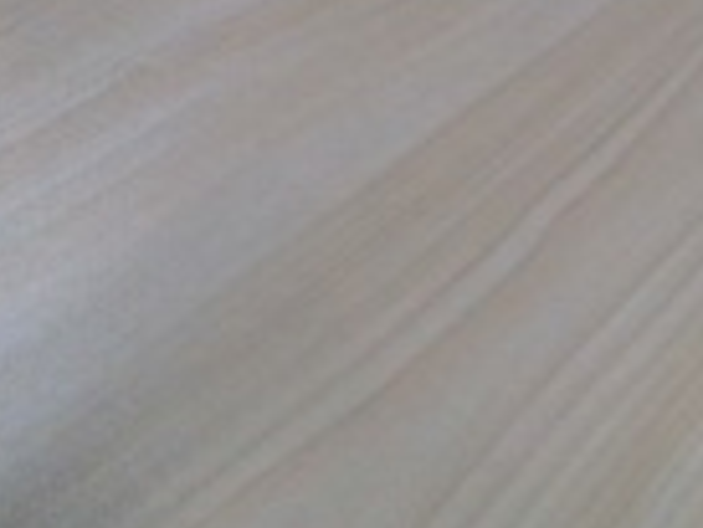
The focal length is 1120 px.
Between pixel (130, 305) and pixel (284, 156), the one lying at greater depth is pixel (284, 156).
The range from the camera to pixel (474, 320) is 19 cm.
Pixel (351, 187) appears at a camera distance of 19 cm.
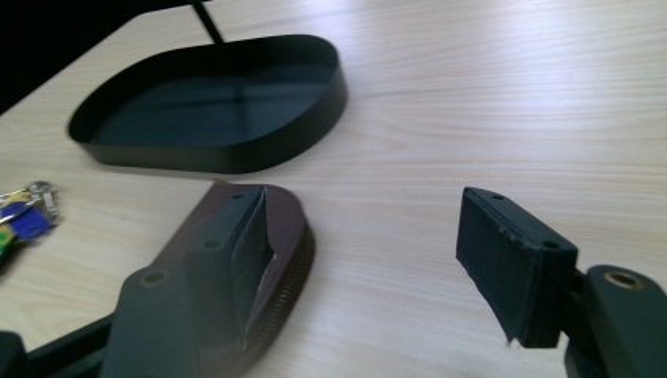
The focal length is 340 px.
Between pixel (77, 196) and pixel (453, 315), the one lying at greater depth is pixel (77, 196).
The range from the camera to pixel (337, 120) is 27 cm.
Pixel (488, 123) appears at a camera distance of 23 cm.
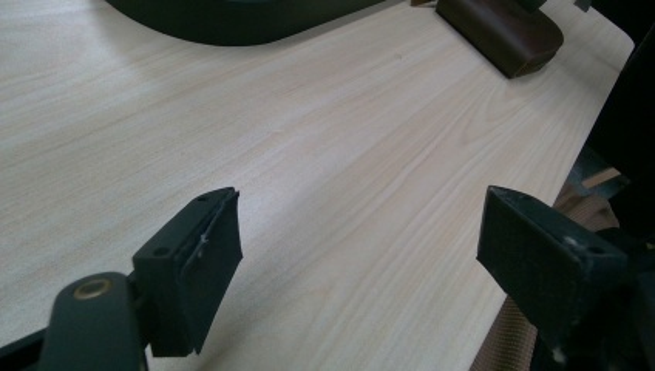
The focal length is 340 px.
Between pixel (465, 142) and pixel (393, 240), the one lying at greater depth is pixel (465, 142).
The range from the camera to pixel (23, 48) is 16 cm.
Pixel (589, 44) appears at a camera distance of 39 cm.
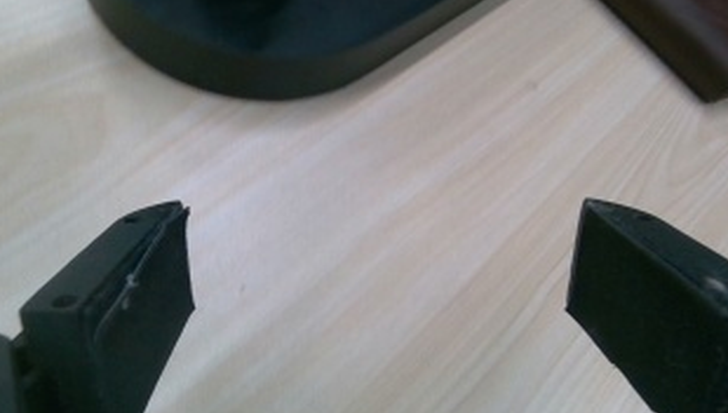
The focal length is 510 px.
The range from the camera to pixel (348, 179) is 21 cm.
Pixel (207, 177) appears at a camera distance of 19 cm.
